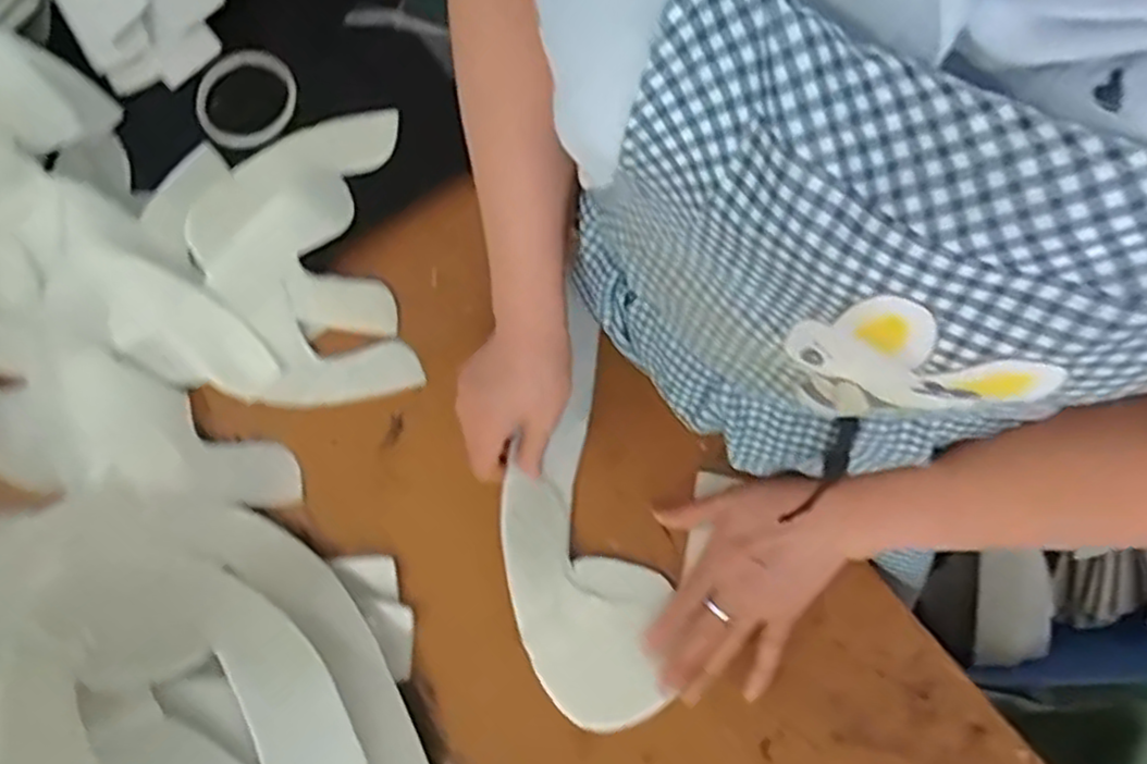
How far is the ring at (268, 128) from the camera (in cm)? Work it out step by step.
Edge pixels: (194, 102), (297, 101)
Physical span ≈ 8.8 cm
Span in the image = √((297 − 194)² + (102 − 101)²) = 103 px
Focal length ≈ 780 px
Depth = focal length × physical span / span in the image = 780 × 8.8 / 103 = 66.6 cm
